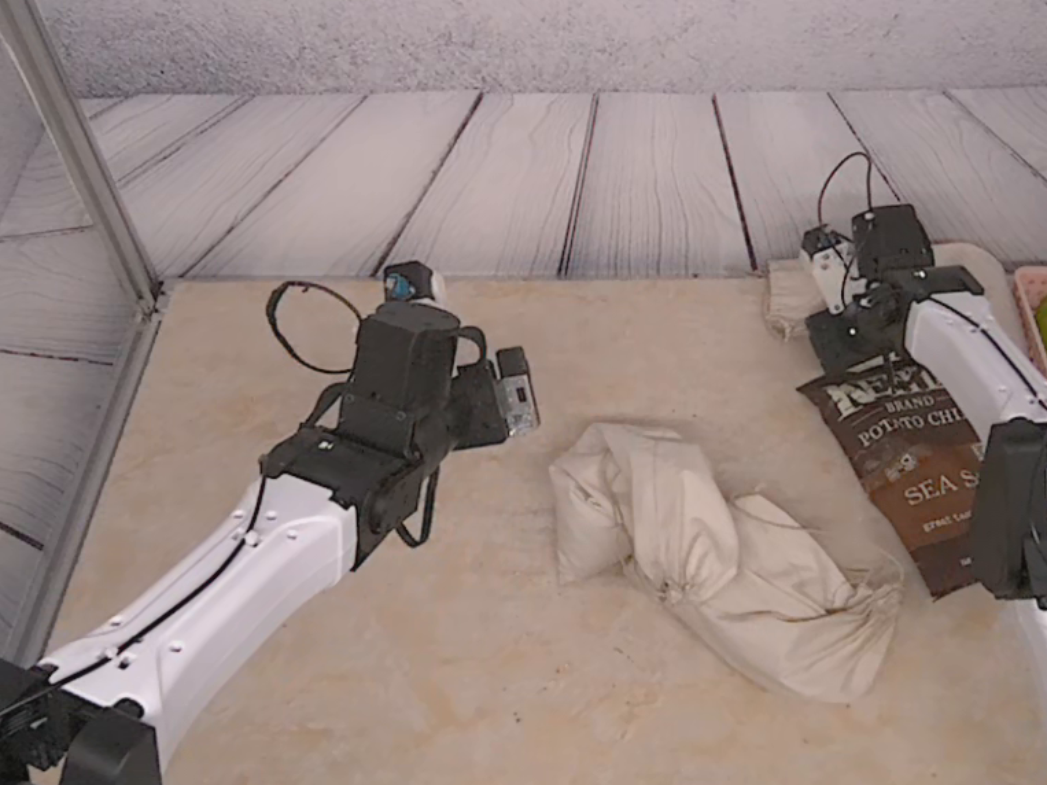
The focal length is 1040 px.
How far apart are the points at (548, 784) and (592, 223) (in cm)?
62.4
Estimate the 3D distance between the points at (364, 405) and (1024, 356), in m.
0.74
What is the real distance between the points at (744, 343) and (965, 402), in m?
0.42
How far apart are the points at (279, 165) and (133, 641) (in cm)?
75.8
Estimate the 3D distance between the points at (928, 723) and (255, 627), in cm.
61.4
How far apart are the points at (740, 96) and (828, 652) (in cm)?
56.4
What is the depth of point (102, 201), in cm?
115.5
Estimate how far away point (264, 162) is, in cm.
114.4
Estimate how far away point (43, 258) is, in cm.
106.7
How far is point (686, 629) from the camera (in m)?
0.92
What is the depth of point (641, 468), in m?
0.90
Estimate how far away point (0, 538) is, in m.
0.98
